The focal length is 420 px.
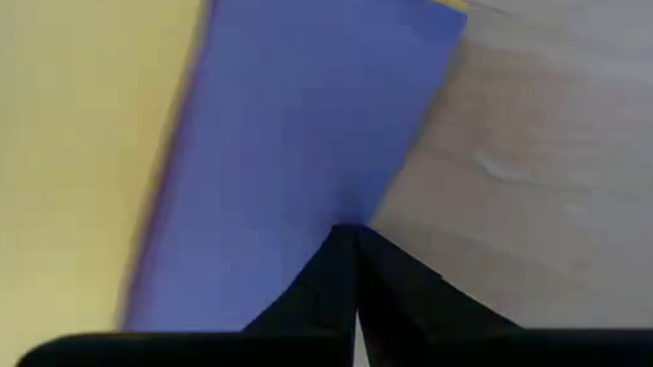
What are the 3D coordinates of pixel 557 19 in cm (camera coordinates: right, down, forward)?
(5.2, -3.7, 9.2)

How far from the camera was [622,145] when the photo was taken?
0.302 feet

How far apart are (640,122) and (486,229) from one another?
0.041m

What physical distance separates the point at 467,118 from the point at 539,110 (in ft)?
0.053

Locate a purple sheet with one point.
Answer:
(295, 136)

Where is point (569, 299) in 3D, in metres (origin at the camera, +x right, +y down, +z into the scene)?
(0.059, 0.028, 0.101)

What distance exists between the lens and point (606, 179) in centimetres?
9.4

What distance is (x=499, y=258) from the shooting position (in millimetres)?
104

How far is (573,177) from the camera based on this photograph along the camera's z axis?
0.096 meters

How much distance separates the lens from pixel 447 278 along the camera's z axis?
0.356ft

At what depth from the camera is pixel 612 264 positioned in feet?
0.319

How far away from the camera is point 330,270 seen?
0.254 ft

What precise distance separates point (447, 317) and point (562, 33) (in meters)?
0.071

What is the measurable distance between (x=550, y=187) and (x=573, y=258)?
0.018 metres

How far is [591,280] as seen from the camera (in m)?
0.099
